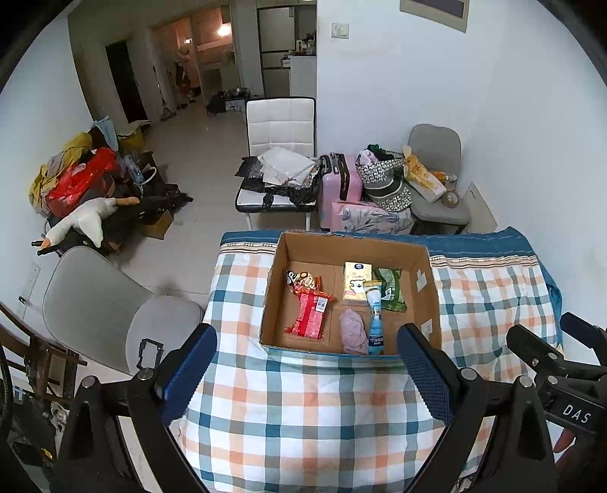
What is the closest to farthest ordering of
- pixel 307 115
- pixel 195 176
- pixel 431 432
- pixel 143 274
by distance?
pixel 431 432 < pixel 307 115 < pixel 143 274 < pixel 195 176

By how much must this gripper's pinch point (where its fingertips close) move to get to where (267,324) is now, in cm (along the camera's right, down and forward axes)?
(-7.1, 9.1, 28.1)

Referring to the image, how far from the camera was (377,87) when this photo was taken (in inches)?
37.80

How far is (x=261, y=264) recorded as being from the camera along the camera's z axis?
57.2 centimetres

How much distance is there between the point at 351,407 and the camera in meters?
0.38

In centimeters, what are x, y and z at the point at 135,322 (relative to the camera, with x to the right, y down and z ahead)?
(-72.3, 28.1, 76.1)

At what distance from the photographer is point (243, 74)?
9.418 ft

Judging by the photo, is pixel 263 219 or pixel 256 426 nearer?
pixel 256 426

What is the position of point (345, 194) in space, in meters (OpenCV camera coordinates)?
(0.221, -0.341, 1.237)

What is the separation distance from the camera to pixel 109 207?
1.08m

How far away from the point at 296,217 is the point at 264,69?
3.19m

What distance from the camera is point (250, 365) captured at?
42.6 cm

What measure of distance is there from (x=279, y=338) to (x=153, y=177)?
6.340 ft

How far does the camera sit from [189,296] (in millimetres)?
1291

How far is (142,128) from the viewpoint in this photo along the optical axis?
283.7 cm

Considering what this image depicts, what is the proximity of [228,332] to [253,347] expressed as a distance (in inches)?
2.80

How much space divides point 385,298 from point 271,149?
42.72 inches

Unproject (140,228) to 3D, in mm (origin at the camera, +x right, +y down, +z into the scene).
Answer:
(-1349, -228, 1541)

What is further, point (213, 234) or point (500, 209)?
point (213, 234)

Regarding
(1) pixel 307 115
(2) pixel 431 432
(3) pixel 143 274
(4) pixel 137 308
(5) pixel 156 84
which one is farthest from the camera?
(5) pixel 156 84

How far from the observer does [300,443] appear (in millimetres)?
335

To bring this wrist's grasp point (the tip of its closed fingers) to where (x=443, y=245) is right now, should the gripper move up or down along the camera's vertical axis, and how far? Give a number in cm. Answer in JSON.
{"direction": "up", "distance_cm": 6.8}

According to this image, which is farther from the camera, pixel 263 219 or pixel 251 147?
pixel 263 219

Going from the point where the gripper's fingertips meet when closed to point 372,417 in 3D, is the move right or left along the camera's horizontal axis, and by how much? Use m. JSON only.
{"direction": "right", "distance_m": 0.132}

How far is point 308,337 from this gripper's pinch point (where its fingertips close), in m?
0.35

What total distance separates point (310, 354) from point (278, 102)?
1.24m

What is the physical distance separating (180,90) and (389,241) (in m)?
5.02
